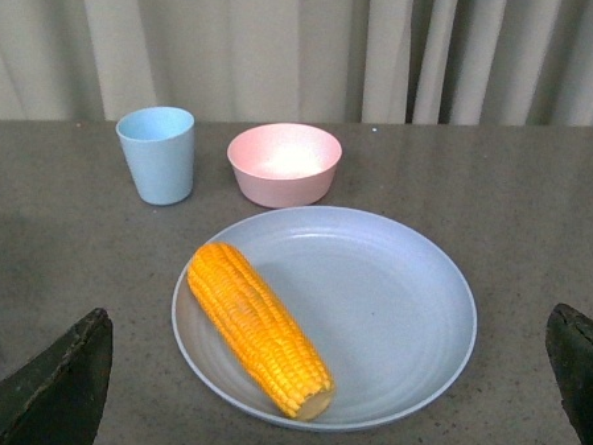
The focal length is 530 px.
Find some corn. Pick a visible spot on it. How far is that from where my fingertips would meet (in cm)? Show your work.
Where the fingertips would meet: pixel (325, 321), depth ≈ 10.0 cm
Corn: pixel (255, 325), depth ≈ 34.5 cm
Ahead = object depth - fingertip depth = 34.5 - 10.0 = 24.5 cm
Right of the fingertips ≈ -2.7 cm
Down from the fingertips ≈ 5.8 cm
Total distance = √(ahead² + right² + down²) = √(24.5² + (-2.7)² + 5.8²) = 25.3 cm
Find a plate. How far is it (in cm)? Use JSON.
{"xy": [382, 303], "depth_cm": 42.5}
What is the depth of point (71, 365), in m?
0.082
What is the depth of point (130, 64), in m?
0.665
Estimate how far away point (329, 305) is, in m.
0.422
